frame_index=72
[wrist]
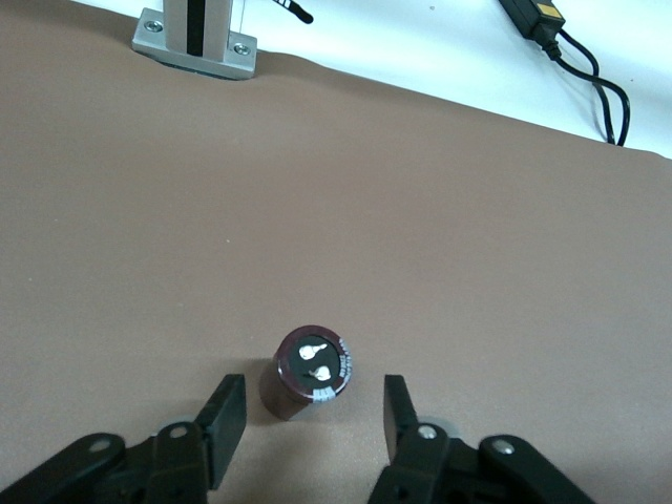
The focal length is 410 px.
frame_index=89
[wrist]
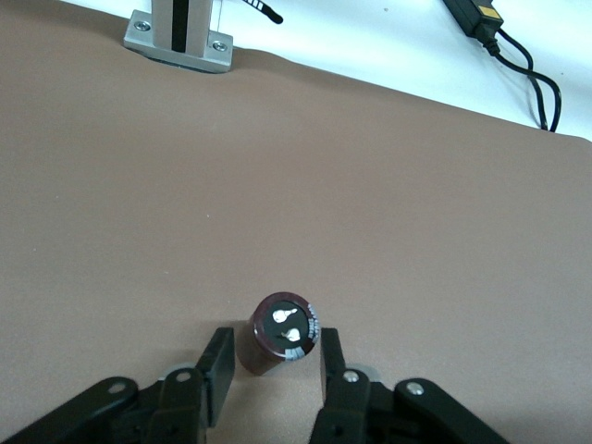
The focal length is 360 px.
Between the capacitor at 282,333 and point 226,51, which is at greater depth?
point 226,51
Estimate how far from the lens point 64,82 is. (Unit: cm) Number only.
23.5
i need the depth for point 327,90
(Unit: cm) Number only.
32.1
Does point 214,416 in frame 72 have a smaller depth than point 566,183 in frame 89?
Yes
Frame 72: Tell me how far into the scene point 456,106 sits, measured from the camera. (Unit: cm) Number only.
35.7
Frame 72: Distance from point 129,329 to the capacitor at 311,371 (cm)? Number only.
8.9
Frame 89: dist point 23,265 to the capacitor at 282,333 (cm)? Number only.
13.2
